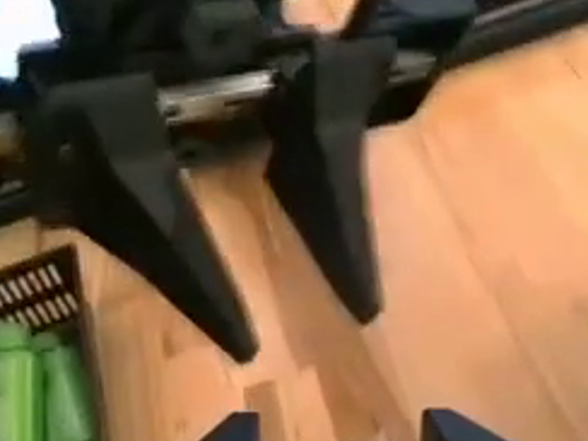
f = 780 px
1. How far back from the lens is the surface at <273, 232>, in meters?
0.529
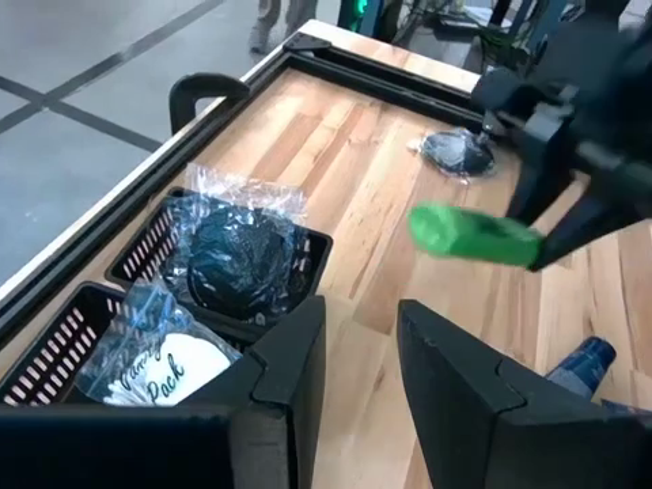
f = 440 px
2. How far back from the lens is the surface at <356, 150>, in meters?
0.572
